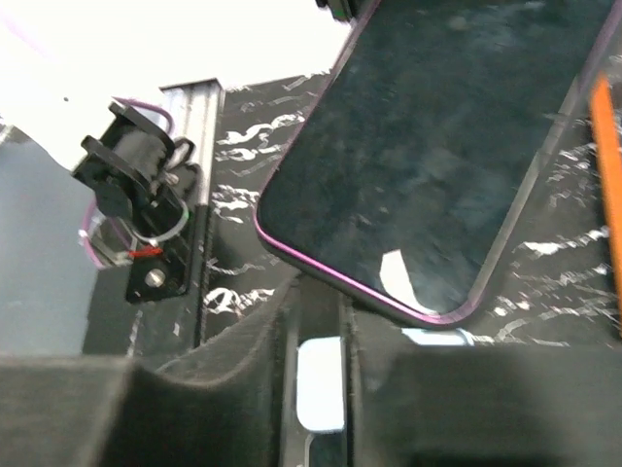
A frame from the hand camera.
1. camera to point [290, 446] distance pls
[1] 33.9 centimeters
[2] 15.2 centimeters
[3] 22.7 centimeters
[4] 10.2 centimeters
[1]
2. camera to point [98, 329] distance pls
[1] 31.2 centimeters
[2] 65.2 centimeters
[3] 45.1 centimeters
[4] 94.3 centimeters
[3]
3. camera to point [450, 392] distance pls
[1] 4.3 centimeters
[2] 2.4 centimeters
[1]
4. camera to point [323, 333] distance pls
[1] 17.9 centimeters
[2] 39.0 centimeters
[2]
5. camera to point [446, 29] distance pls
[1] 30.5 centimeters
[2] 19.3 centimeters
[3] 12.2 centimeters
[3]
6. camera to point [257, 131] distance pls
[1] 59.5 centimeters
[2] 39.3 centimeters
[1]
